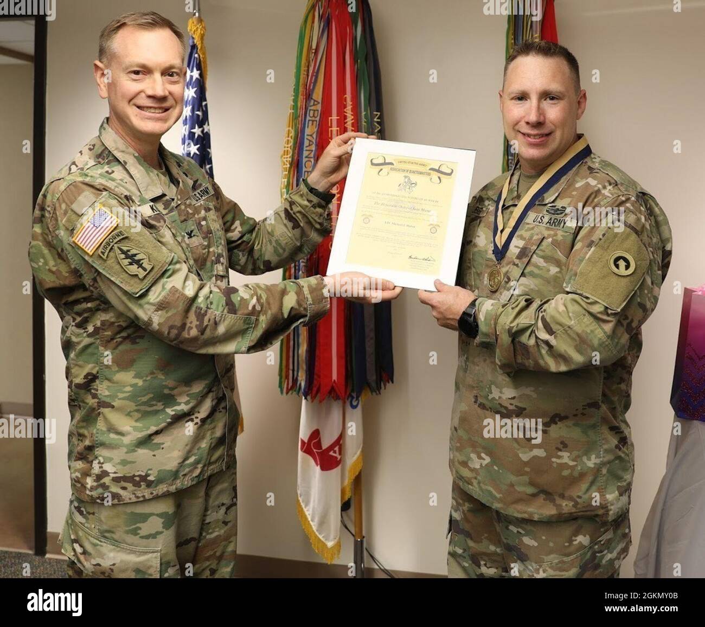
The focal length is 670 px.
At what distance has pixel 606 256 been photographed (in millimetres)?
1651

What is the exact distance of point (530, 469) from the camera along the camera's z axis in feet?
5.89

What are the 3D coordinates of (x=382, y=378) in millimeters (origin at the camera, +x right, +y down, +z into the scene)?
(118, 259, 2678)

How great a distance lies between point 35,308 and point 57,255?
152 centimetres

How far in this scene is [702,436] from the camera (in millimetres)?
2025

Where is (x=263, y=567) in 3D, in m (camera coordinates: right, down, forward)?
(-0.40, 1.15, 3.04)

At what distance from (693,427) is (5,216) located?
9.77 feet

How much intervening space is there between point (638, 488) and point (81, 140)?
110 inches

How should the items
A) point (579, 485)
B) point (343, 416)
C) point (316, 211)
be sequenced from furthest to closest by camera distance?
point (343, 416) > point (316, 211) > point (579, 485)

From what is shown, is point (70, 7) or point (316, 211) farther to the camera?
point (70, 7)

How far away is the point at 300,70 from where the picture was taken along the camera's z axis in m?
2.50

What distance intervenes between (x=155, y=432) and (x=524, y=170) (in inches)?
49.4

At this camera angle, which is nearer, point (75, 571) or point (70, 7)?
point (75, 571)

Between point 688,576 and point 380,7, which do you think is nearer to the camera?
point 688,576

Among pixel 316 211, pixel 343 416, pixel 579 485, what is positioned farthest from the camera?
pixel 343 416

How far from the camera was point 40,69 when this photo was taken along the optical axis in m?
2.98

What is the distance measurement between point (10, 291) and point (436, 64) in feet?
7.23

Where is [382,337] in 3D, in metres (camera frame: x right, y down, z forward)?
(0.12, 0.09, 2.63)

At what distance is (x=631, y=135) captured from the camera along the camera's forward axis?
2.52 m

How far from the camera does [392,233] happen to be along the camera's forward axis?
1.94 m

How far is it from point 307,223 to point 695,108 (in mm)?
1490

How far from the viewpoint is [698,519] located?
1976 millimetres

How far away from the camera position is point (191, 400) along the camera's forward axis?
1838 millimetres
